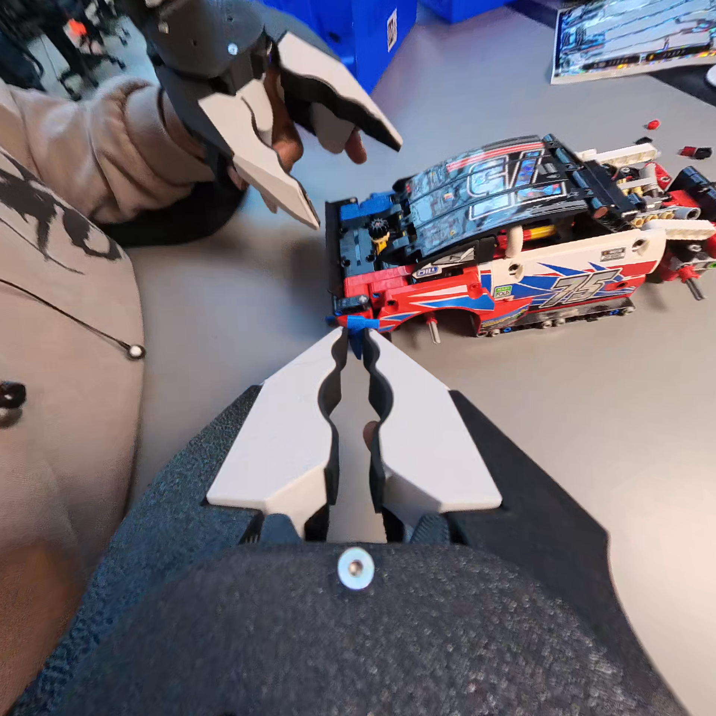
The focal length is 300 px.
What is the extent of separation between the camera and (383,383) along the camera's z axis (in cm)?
9.9

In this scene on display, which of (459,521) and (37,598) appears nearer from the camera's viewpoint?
(459,521)

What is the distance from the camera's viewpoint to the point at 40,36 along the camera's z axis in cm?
343.1

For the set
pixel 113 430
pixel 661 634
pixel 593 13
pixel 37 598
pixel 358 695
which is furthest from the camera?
pixel 593 13

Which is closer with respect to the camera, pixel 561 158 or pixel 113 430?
pixel 561 158

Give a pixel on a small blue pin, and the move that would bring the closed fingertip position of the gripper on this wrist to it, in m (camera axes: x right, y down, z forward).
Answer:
[356, 329], offset (-0.001, 0.001, -0.009)

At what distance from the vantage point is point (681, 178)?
0.19 metres

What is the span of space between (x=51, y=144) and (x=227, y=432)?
1.255 feet

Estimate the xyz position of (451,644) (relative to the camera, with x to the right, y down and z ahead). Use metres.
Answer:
(0.013, 0.040, 0.042)

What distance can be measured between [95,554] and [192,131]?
0.869 feet

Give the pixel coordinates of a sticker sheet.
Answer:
(635, 38)

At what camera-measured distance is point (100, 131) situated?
0.26 m

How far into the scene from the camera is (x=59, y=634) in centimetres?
15.8

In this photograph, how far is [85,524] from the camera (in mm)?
178

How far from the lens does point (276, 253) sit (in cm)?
29.0

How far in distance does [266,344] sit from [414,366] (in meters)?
0.16

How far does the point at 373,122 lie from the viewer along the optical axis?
8.03 inches

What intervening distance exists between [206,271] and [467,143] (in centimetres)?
29.6

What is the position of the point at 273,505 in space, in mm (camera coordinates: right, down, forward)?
(-18, 31, 63)
